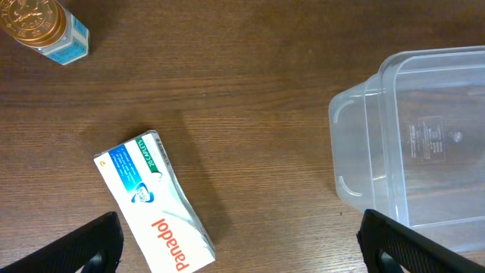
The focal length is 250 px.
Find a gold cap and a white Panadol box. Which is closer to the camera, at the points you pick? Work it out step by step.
Gold cap: at (32, 22), depth ≈ 17.0 cm
White Panadol box: at (133, 165), depth ≈ 19.1 cm
Compare the depths: 17.0 < 19.1
Closer to the camera: gold cap
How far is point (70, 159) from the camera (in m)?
0.22
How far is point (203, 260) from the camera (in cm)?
20.3
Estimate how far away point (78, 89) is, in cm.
22.0
